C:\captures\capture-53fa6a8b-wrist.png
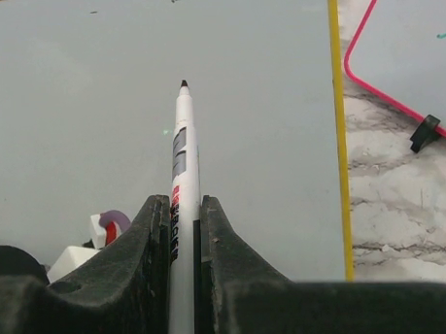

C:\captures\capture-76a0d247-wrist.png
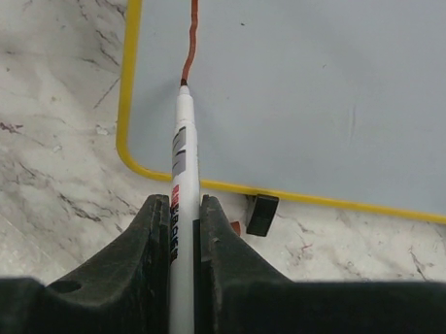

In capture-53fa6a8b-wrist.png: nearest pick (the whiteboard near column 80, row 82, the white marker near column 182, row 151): the white marker
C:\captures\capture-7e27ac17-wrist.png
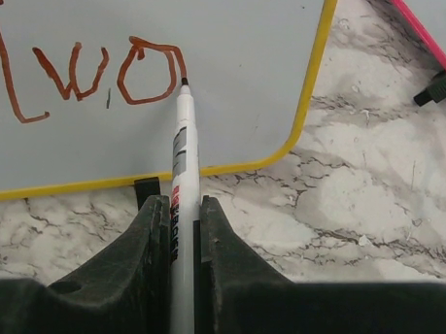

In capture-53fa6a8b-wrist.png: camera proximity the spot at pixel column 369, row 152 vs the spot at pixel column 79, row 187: the spot at pixel column 79, row 187
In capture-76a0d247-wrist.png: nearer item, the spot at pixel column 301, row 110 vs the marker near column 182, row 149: the marker near column 182, row 149
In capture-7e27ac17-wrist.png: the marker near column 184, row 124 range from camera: 17.1 centimeters
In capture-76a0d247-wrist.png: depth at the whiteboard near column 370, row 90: 21.2 centimeters
